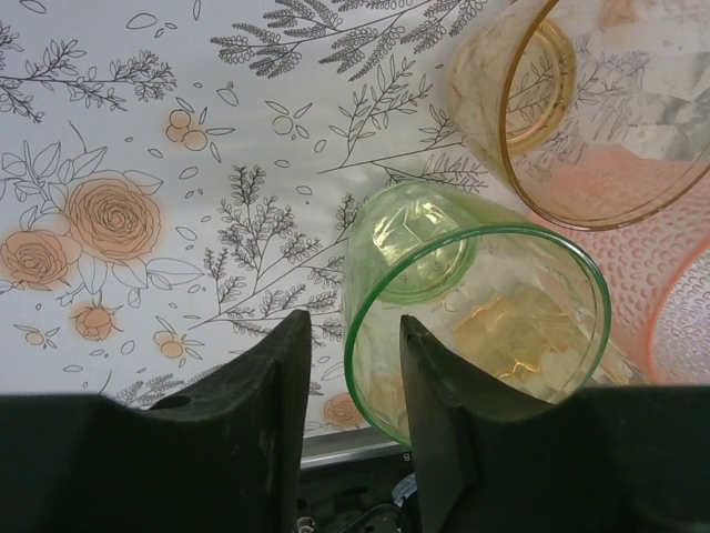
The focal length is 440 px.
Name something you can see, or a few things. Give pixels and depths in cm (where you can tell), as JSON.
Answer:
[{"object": "amber tumbler", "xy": [588, 111], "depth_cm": 19.6}, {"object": "green tumbler", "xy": [488, 300]}]

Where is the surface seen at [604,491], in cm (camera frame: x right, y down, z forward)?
(1.9, 1.7, 3.3)

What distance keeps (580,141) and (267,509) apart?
7.93 inches

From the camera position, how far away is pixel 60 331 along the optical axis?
0.21 metres

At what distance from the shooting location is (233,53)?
169mm

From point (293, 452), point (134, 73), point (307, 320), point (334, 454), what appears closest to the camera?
point (293, 452)

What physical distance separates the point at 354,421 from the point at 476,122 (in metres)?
0.19

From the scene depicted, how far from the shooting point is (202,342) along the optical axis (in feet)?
0.73

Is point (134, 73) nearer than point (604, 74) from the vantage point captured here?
Yes

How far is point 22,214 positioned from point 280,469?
170 mm

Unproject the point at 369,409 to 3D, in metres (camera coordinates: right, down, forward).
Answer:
(0.006, 0.043, 0.132)

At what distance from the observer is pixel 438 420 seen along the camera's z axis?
0.08 meters

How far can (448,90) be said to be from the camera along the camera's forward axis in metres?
0.18

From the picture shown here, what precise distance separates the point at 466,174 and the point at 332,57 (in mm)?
79

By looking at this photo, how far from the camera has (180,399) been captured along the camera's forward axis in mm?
75

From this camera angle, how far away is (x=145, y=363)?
225 mm

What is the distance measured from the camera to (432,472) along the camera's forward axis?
0.08 m
